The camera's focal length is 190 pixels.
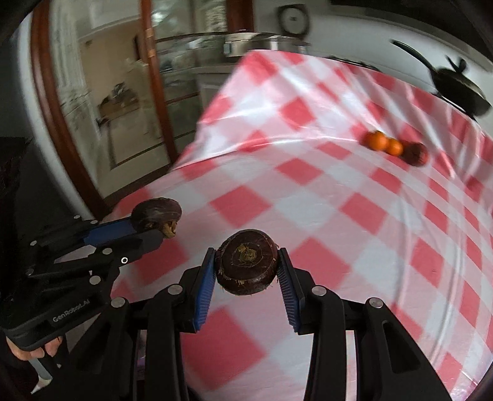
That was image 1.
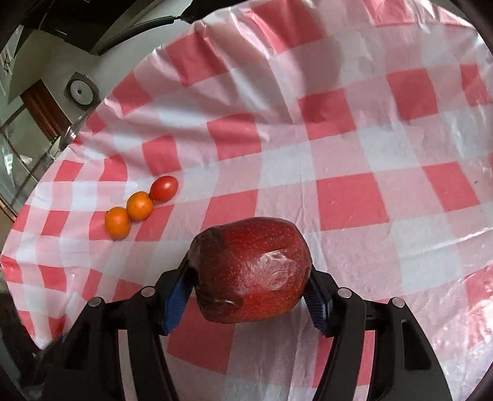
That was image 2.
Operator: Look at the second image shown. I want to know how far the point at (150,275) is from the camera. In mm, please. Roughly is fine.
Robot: 173 millimeters
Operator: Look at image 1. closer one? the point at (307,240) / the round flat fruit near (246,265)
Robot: the round flat fruit near (246,265)
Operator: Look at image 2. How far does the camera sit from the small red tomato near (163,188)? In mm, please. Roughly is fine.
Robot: 231 millimeters
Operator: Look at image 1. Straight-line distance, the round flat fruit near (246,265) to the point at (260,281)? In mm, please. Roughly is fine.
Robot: 12 millimeters
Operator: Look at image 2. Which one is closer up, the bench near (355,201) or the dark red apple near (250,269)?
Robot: the dark red apple
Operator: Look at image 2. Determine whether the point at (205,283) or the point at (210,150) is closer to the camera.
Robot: the point at (205,283)
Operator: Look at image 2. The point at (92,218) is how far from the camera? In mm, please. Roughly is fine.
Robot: 235 millimeters
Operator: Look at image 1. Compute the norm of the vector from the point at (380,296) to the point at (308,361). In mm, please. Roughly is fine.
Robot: 90 millimeters
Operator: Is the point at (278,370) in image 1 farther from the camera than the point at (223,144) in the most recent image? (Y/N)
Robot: N
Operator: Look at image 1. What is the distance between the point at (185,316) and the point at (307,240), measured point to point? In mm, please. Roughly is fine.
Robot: 149 millimeters
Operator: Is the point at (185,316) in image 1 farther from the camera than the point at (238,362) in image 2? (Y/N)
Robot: N
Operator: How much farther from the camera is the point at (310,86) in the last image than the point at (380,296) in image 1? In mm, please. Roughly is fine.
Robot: 35 millimeters
